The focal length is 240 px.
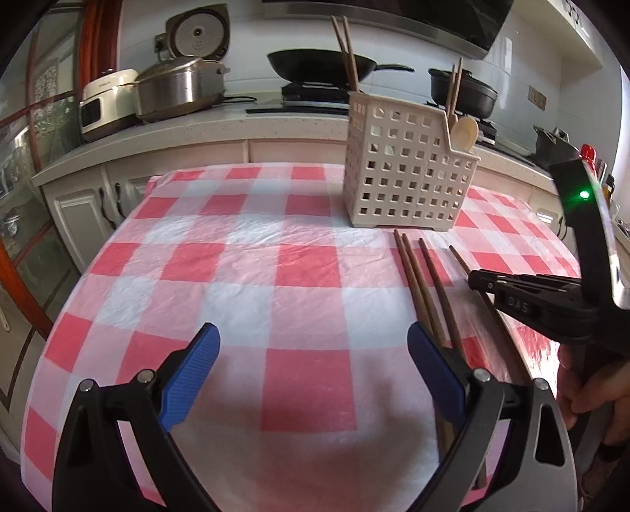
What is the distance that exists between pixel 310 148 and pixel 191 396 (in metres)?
0.429

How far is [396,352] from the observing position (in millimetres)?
158

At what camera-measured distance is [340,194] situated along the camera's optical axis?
1.131 feet

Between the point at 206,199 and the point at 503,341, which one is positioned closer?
the point at 503,341

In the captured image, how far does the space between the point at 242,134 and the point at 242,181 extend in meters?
0.098

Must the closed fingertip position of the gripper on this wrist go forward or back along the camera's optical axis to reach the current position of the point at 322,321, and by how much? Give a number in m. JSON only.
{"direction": "forward", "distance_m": 0.048}

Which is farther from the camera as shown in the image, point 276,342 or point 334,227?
point 334,227

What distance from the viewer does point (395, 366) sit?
0.492 feet

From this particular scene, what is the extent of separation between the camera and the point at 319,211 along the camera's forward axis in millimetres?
301

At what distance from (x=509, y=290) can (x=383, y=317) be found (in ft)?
0.368

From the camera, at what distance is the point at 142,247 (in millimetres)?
230

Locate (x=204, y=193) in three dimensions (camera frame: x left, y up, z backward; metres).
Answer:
(0.164, 0.099, -0.332)

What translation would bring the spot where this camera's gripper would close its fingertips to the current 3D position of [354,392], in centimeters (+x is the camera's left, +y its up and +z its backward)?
(-2.6, -4.9, -0.5)

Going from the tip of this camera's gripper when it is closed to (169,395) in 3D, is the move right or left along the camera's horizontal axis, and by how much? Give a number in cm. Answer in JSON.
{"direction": "left", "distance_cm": 4.9}

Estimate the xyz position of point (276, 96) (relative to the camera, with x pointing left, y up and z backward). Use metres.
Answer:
(0.147, 0.635, -0.791)

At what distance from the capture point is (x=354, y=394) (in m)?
0.134

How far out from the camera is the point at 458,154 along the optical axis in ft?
0.705

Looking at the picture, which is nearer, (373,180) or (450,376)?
(450,376)

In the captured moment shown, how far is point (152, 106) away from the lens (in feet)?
1.529

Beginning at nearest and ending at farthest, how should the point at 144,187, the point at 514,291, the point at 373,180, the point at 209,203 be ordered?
the point at 514,291 → the point at 373,180 → the point at 209,203 → the point at 144,187

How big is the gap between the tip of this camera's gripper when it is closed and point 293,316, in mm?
52

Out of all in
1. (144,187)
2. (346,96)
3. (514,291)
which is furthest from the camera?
(346,96)

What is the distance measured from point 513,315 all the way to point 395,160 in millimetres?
185

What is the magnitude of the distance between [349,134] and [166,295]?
0.260 meters

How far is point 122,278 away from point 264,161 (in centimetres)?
33.6

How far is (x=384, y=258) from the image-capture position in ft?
0.779

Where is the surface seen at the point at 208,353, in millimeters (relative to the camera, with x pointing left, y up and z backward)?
(51, -45, -104)
